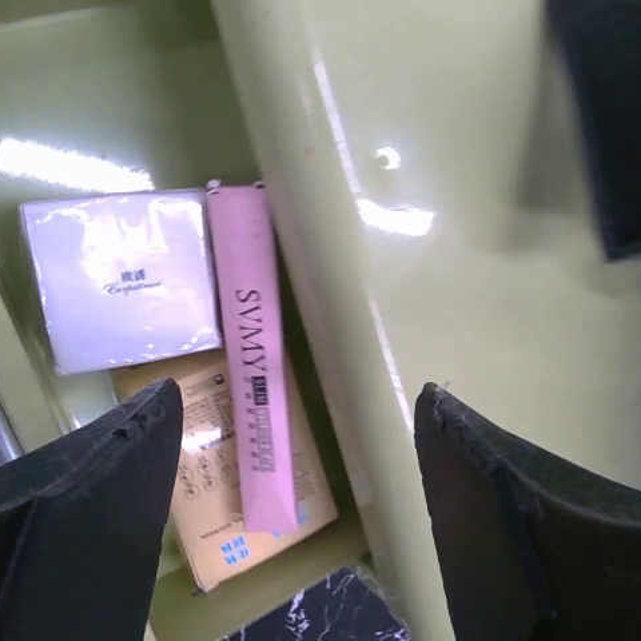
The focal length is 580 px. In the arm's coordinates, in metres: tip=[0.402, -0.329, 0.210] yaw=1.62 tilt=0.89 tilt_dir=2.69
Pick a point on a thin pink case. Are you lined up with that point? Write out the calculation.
Thin pink case: at (257, 375)
Spot straight below the gripper: (197, 353)
Gap right in the image ≈ 0.012 m
Gap up in the image ≈ -0.006 m
Image right, in the arm's axes = (cos(yaw), sin(yaw)) = (cos(1.62), sin(1.62)) = (-0.049, 0.999)
Image up, in the arm's axes = (-sin(yaw), cos(yaw)) = (-0.999, -0.049)
Move = gap right * image right + gap up * image up = 0.012 * (-0.049, 0.999) + (-0.006) * (-0.999, -0.049) = (0.005, 0.012) m
New position = tip + move = (0.402, -0.329) + (0.005, 0.012) = (0.407, -0.317) m
Distance to move = sqrt(0.005^2 + 0.012^2) = 0.013 m
Lined up (within 0.02 m)? 0.013 < 0.02, so yes
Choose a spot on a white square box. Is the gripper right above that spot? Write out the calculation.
White square box: at (122, 279)
Spot straight below the gripper: (197, 353)
Gap right in the image ≈ -0.029 m
Gap up in the image ≈ 0.027 m
Image right, in the arm's axes = (cos(yaw), sin(yaw)) = (cos(1.62), sin(1.62)) = (-0.049, 0.999)
Image up, in the arm's axes = (-sin(yaw), cos(yaw)) = (-0.999, -0.049)
Move = gap right * image right + gap up * image up = -0.029 * (-0.049, 0.999) + 0.027 * (-0.999, -0.049) = (-0.026, -0.030) m
New position = tip + move = (0.402, -0.329) + (-0.026, -0.030) = (0.376, -0.359) m
Distance to move = sqrt((-0.026)^2 + (-0.030)^2) = 0.040 m
Lined up (within 0.02 m)? 0.040 >= 0.02, so no
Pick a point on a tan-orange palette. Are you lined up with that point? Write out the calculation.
Tan-orange palette: at (204, 461)
Spot straight below the gripper: (197, 353)
Gap right in the image ≈ 0.003 m
Gap up in the image ≈ -0.042 m
Image right, in the arm's axes = (cos(yaw), sin(yaw)) = (cos(1.62), sin(1.62)) = (-0.049, 0.999)
Image up, in the arm's axes = (-sin(yaw), cos(yaw)) = (-0.999, -0.049)
Move = gap right * image right + gap up * image up = 0.003 * (-0.049, 0.999) + (-0.042) * (-0.999, -0.049) = (0.042, 0.005) m
New position = tip + move = (0.402, -0.329) + (0.042, 0.005) = (0.444, -0.324) m
Distance to move = sqrt(0.042^2 + 0.005^2) = 0.042 m
Lined up (within 0.02 m)? 0.042 >= 0.02, so no
